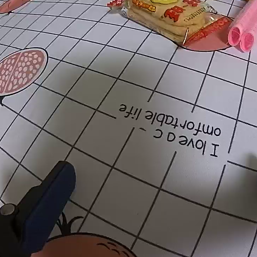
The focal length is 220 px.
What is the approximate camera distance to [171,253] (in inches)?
3.73

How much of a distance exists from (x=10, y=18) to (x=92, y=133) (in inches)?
9.07

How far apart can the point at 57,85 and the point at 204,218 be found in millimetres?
134

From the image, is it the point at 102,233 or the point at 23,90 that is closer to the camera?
the point at 102,233

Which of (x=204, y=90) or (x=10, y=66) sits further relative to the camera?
(x=10, y=66)

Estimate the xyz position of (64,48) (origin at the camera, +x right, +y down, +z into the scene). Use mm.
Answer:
(-60, -69, 179)

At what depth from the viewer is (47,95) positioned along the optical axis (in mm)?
155

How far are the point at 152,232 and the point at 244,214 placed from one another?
0.049 m

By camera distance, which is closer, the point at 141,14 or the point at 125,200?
the point at 125,200

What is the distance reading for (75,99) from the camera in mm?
149

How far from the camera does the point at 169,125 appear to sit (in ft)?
0.424

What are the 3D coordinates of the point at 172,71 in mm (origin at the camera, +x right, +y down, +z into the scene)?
(31, -41, 149)

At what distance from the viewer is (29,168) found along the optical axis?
0.128m

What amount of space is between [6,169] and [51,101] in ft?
0.195

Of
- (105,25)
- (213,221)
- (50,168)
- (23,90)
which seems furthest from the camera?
(105,25)

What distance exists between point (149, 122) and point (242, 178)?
2.52 inches

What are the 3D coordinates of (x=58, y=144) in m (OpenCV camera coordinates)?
(-0.045, 0.011, 0.134)

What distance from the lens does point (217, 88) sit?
0.137 metres

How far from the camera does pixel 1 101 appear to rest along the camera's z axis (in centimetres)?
16.0

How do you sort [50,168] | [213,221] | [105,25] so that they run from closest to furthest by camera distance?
1. [213,221]
2. [50,168]
3. [105,25]

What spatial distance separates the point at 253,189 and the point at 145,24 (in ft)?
0.513

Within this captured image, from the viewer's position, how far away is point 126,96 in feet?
0.472

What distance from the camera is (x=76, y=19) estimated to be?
0.659 ft
